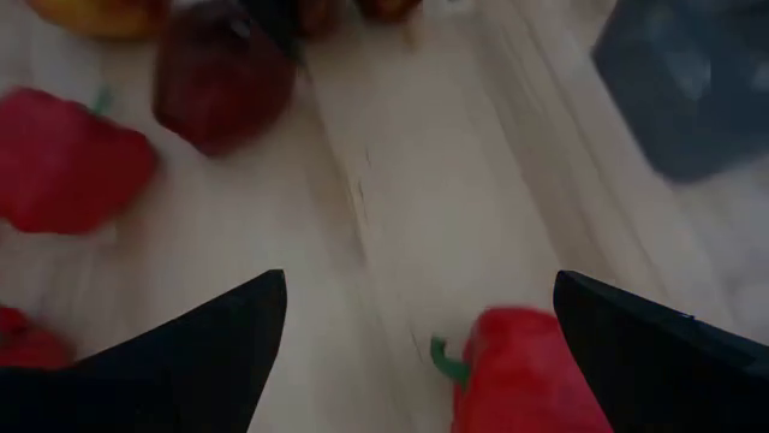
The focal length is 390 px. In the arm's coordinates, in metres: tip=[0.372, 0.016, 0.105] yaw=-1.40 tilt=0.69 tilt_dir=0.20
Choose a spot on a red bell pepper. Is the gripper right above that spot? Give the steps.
Red bell pepper: at (78, 161)
Going straight down, the gripper lands at: (413, 320)
Error right in the image ≈ -0.169 m
Error up in the image ≈ 0.073 m
Image right, in the arm's axes = (cos(yaw), sin(yaw)) = (cos(-1.40), sin(-1.40)) = (0.170, -0.985)
Image up, in the arm's axes = (-sin(yaw), cos(yaw)) = (0.985, 0.170)
Move = error right * image right + error up * image up = -0.169 * (0.170, -0.985) + 0.073 * (0.985, 0.170) = (0.043, 0.179) m
New position = tip + move = (0.372, 0.016) + (0.043, 0.179) = (0.415, 0.195) m
Length of the move = sqrt(0.043^2 + 0.179^2) = 0.184 m
Lined up (within 0.02 m)? 0.184 >= 0.02, so no
